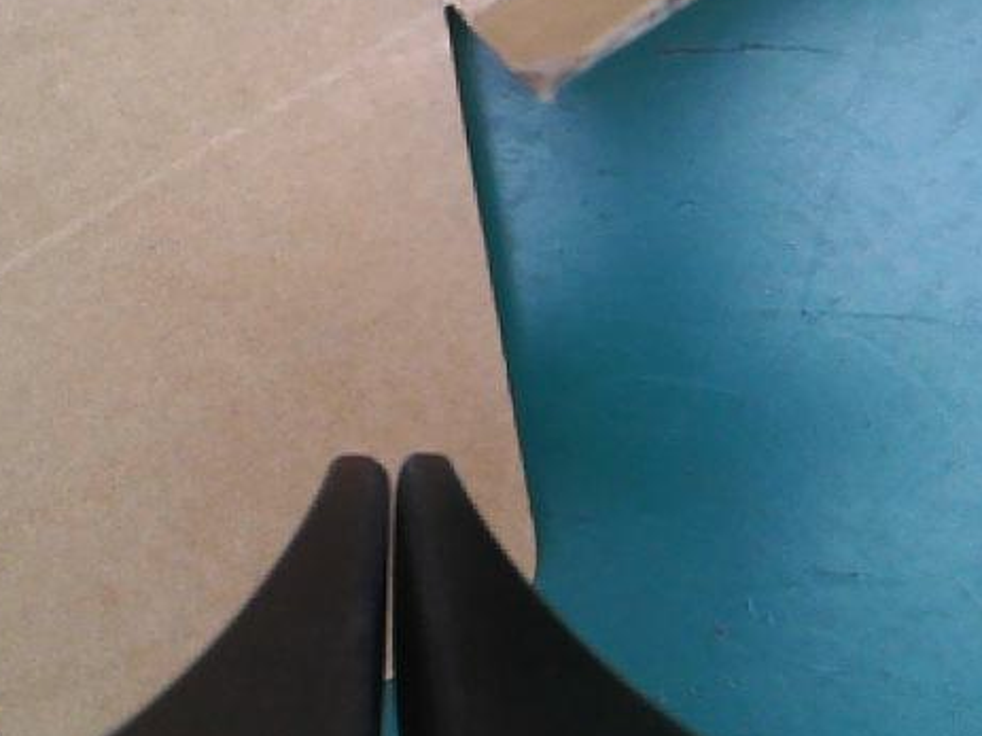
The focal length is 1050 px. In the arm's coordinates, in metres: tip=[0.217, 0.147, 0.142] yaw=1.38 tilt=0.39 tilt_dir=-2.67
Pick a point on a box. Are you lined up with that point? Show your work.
Box: at (81, 179)
Where the gripper would land: (468, 423)
Offset right in the image ≈ -0.073 m
Offset up in the image ≈ 0.041 m
Image right, in the arm's axes = (cos(yaw), sin(yaw)) = (cos(1.38), sin(1.38)) = (0.190, 0.982)
Image up, in the arm's axes = (-sin(yaw), cos(yaw)) = (-0.982, 0.190)
Move = offset right × image right + offset up × image up = -0.073 × (0.190, 0.982) + 0.041 × (-0.982, 0.190) = (-0.054, -0.064) m
Goal = tip + move = (0.217, 0.147) + (-0.054, -0.064) = (0.163, 0.083) m
Length of the move = √((-0.054)² + (-0.064)²) = 0.084 m
Lined up (within 0.02 m)? 0.084 ≥ 0.02, so no
